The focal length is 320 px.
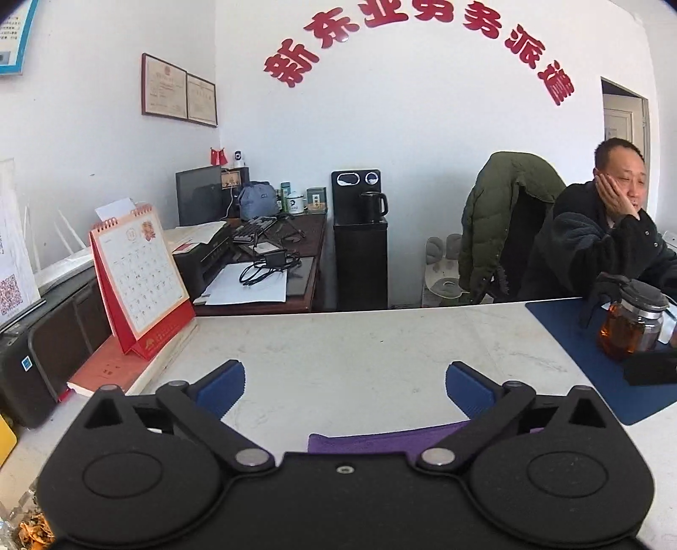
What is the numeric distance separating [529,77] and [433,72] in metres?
0.759

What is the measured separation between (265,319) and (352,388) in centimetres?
28.5

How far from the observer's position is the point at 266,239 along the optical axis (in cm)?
129.2

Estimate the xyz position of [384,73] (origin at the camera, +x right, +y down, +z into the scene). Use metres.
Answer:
(0.233, -1.378, 1.666)

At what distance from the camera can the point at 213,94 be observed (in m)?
1.648

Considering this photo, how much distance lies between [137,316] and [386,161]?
1.767 meters

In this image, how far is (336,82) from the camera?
5.558 ft

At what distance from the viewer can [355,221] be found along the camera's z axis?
1.933m

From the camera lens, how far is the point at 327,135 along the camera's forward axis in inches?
71.88

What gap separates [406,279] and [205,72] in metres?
1.949

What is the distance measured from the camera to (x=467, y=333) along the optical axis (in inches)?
22.21

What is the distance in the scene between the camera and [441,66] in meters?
1.629

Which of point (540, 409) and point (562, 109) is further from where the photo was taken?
point (562, 109)

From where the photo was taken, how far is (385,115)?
5.813 feet

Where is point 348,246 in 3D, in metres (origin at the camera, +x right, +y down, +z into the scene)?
(0.000, -0.255, 1.820)

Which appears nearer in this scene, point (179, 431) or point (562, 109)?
point (179, 431)

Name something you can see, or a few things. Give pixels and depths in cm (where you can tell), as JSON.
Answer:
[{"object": "red desk calendar", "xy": [135, 279], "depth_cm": 47.3}, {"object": "towel", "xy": [381, 442], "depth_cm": 35.3}, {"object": "table", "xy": [360, 346], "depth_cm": 55.5}, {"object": "cluttered desk", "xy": [262, 253]}, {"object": "blue mat", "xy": [593, 351], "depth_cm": 45.6}, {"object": "man", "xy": [609, 224], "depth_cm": 64.7}]

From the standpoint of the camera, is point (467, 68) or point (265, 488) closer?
point (265, 488)
